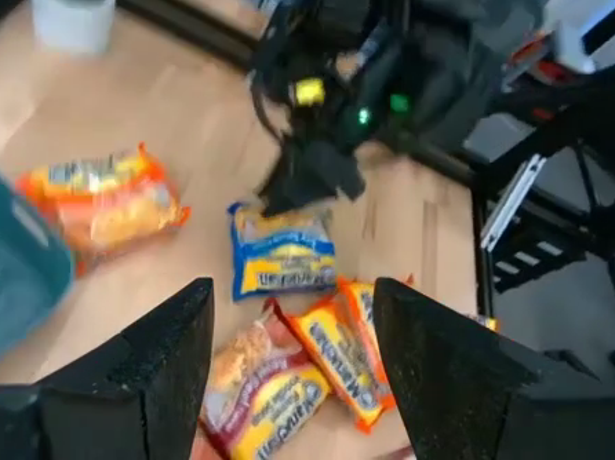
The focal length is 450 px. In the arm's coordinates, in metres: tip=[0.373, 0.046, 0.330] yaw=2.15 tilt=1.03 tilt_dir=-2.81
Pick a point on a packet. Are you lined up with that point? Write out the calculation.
Packet: at (281, 252)
Going straight down, the gripper lands: below the image
Gap right in the image ~ 0.140 m
Gap up in the image ~ 0.207 m
Image right, in the arm's axes = (cos(yaw), sin(yaw)) = (cos(2.15), sin(2.15)) = (-0.547, 0.837)
Image up, in the arm's axes = (-sin(yaw), cos(yaw)) = (-0.837, -0.547)
Move = gap right * image right + gap up * image up = 0.140 * (-0.547, 0.837) + 0.207 * (-0.837, -0.547) = (-0.250, 0.004) m
Goal = tip + move = (0.373, 0.046) + (-0.250, 0.004) = (0.123, 0.050) m
Distance to move = sqrt((-0.250)**2 + 0.004**2) = 0.250 m
Lined up (within 0.02 m)? 0.250 >= 0.02, so no
